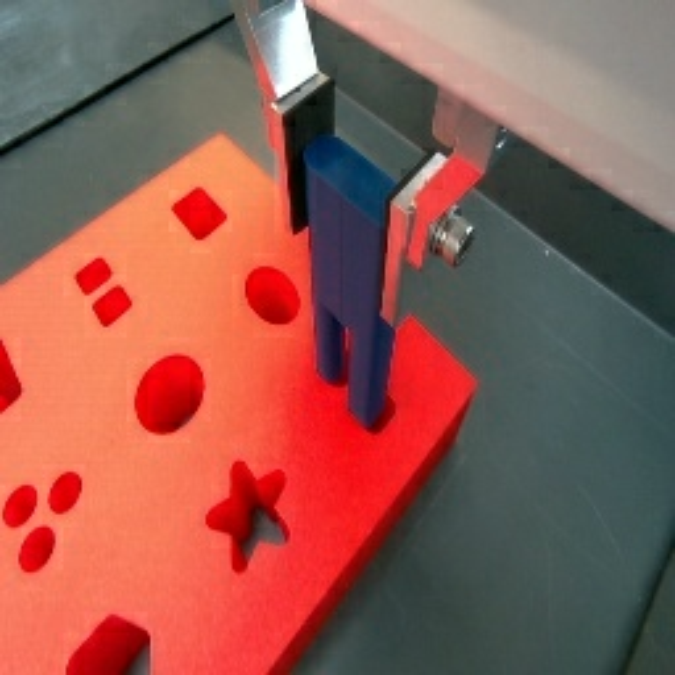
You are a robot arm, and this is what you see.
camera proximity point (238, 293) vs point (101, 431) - Point (101, 431).
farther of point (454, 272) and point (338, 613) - Point (454, 272).
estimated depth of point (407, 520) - 230mm.
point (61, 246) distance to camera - 260mm.
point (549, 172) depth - 296mm.
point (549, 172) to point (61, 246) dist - 335mm.
